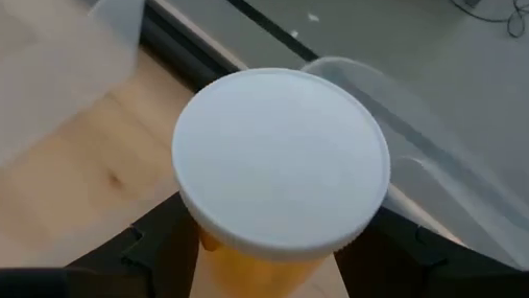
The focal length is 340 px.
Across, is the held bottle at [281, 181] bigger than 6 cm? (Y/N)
N
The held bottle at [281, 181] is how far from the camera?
roughly 2.6 in
